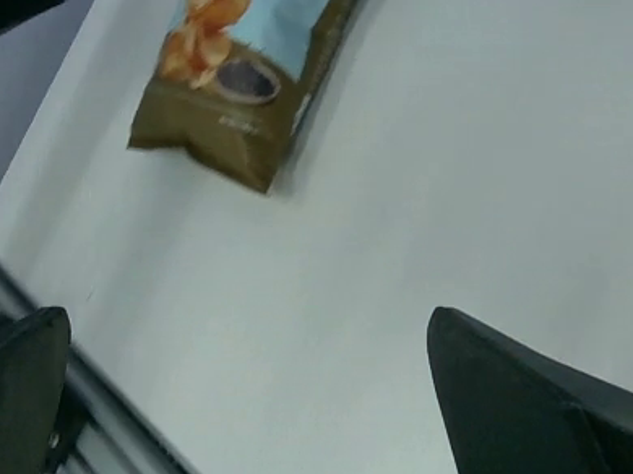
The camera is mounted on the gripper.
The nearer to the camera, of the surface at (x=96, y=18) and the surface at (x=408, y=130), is the surface at (x=408, y=130).
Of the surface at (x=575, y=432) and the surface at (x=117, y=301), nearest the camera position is the surface at (x=575, y=432).
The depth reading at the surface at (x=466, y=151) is 391 millimeters.
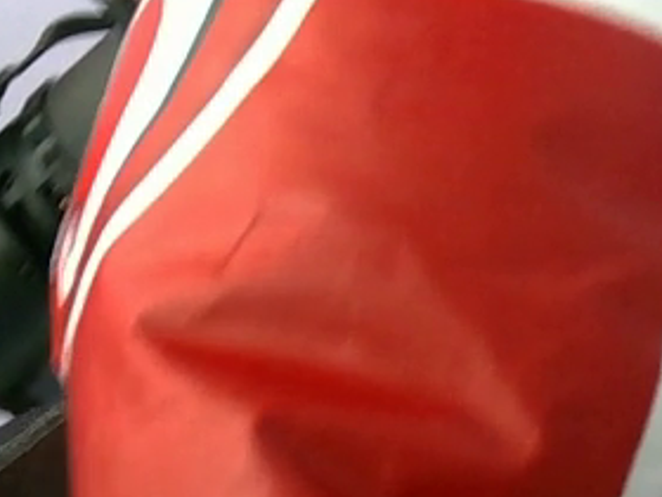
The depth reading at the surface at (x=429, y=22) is 67 millimeters.
